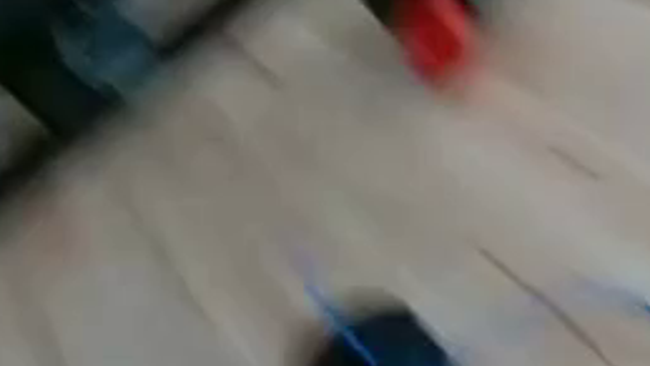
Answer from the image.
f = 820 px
### farther from camera: pixel (166, 38) than pixel (279, 181)? True or false?
true

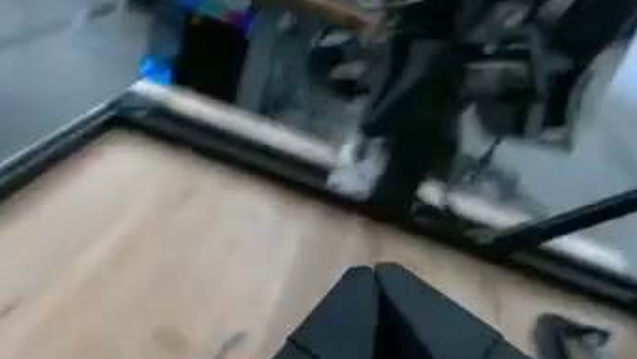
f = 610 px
### farther from camera: pixel (113, 222) than pixel (134, 4)? True or false?
false

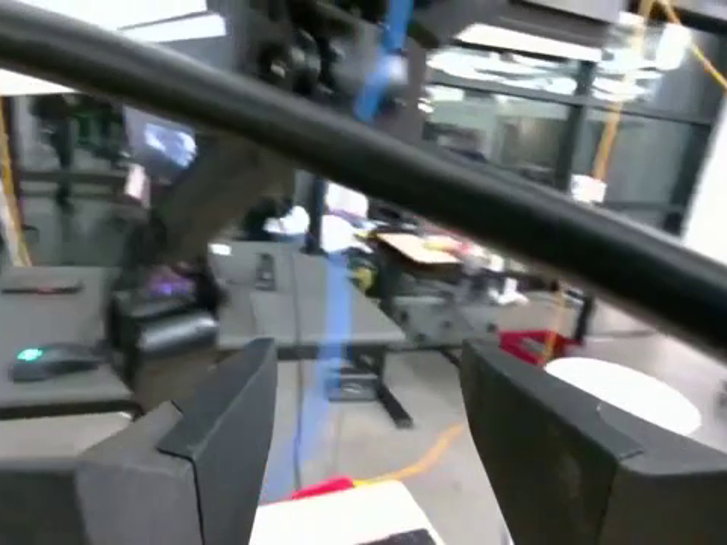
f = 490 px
### farther from camera: pixel (435, 330) than pixel (433, 262)? True or false?
true

